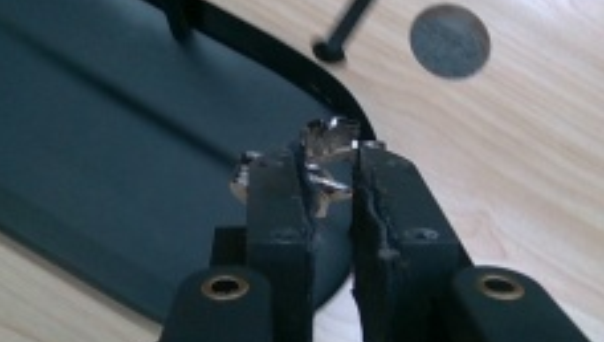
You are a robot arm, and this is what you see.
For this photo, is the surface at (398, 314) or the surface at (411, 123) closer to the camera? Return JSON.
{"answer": "surface at (398, 314)"}
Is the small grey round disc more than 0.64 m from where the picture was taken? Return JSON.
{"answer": false}
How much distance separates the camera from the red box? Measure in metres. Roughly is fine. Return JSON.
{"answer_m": null}
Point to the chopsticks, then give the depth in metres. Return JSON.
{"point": null, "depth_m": null}
